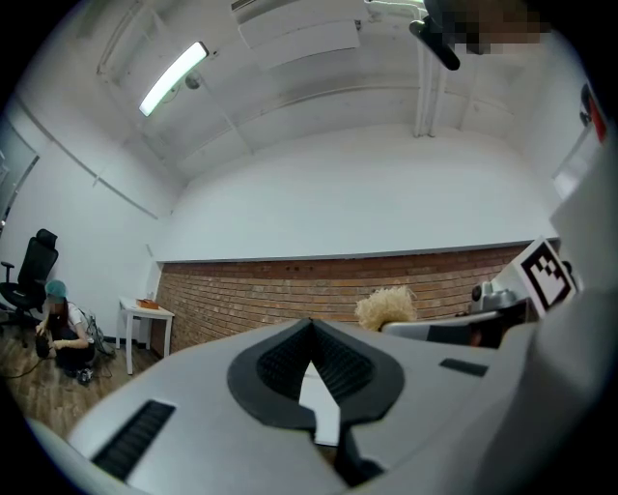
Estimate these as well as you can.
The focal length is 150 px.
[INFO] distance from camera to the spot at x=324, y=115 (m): 1.45
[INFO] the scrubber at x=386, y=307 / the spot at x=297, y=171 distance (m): 1.58
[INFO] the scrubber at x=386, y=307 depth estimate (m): 0.12
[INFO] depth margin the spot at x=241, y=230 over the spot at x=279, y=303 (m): 0.23
